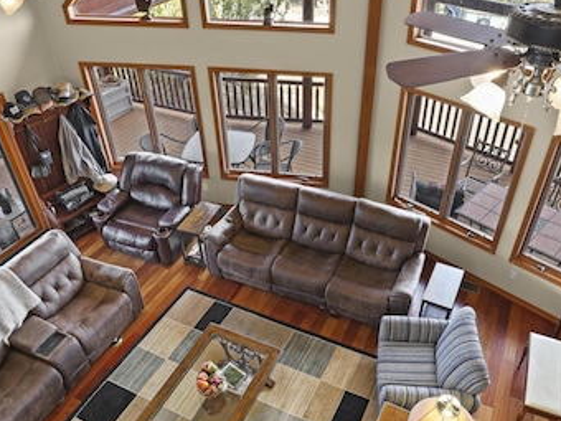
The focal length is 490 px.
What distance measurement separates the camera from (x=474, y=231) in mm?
5937

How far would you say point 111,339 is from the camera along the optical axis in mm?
5277

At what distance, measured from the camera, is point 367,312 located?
5.34m

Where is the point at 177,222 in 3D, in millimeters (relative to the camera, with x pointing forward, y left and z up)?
(6400, 1314, -153)

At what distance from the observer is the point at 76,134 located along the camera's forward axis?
687 cm

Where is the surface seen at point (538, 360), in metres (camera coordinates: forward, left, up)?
(4.33, -2.35, -1.36)

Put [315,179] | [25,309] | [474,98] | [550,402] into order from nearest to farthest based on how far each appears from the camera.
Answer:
[474,98], [550,402], [25,309], [315,179]

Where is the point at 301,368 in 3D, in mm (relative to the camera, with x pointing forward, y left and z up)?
(5081, -222, -1651)

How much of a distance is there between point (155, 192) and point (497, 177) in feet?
15.5

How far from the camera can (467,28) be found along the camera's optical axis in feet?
6.94

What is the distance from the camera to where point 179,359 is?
5231mm

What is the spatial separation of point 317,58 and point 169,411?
411 centimetres

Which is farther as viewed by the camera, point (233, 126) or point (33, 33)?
point (233, 126)

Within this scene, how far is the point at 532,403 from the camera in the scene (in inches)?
158

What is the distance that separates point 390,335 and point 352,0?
3.53m

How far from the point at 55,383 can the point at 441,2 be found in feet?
17.4

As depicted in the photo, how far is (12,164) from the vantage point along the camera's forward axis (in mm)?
6588

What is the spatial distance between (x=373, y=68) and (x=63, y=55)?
424cm

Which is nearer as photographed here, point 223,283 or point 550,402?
point 550,402

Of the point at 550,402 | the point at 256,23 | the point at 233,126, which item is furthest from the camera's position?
the point at 233,126

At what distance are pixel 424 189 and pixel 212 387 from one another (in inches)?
147

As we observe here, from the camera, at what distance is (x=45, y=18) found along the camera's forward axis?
6645mm

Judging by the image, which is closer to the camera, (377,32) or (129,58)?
(377,32)
